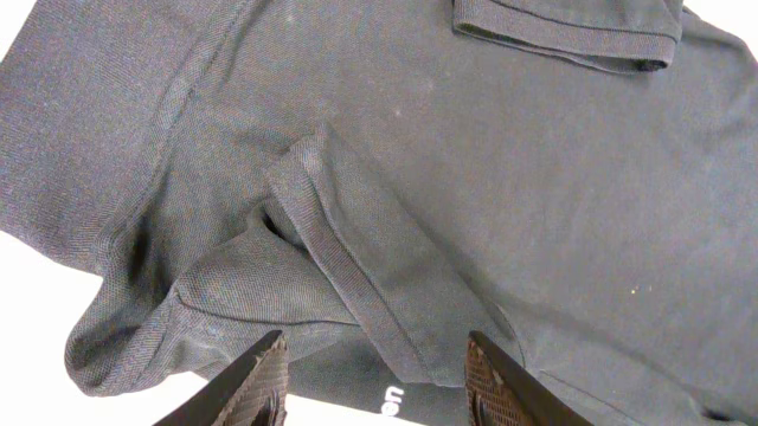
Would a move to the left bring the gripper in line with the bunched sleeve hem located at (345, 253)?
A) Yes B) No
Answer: A
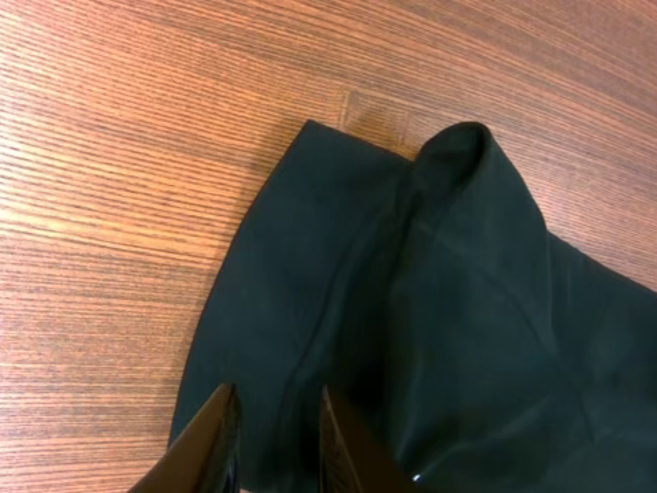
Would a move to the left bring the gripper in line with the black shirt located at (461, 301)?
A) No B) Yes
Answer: A
